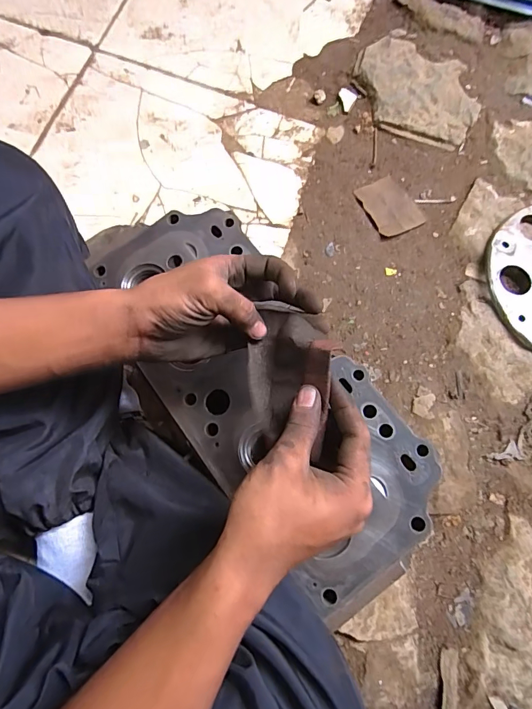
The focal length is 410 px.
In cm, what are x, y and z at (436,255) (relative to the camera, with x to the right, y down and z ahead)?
(25.3, -14.7, 60.6)

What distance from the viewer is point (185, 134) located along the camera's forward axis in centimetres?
64.4

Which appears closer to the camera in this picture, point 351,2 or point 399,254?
point 399,254

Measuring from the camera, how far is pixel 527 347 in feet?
1.84

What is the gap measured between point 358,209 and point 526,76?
37.8 cm

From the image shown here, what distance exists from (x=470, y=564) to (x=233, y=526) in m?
0.40

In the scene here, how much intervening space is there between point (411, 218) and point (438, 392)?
10.62 inches

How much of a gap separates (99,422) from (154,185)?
0.40 m

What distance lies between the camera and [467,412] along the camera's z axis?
21.28 inches

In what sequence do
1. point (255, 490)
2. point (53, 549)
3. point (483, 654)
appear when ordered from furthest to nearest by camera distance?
point (483, 654), point (53, 549), point (255, 490)

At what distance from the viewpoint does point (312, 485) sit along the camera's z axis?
258 mm

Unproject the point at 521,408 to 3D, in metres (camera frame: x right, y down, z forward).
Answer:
(0.341, 0.072, 0.544)

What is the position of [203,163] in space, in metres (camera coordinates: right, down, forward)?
(-0.097, -0.297, 0.632)

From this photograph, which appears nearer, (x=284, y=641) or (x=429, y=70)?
(x=284, y=641)

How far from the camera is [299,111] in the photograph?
0.67 metres

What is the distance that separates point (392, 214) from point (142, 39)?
51.8 cm

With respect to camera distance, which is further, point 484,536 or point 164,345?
point 484,536

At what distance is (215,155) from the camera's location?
639mm

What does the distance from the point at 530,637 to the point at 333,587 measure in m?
0.31

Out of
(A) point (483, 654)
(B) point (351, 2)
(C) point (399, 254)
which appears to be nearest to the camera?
(A) point (483, 654)

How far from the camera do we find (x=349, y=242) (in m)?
0.61

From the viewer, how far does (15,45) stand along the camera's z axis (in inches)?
26.04

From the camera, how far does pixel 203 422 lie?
392 millimetres
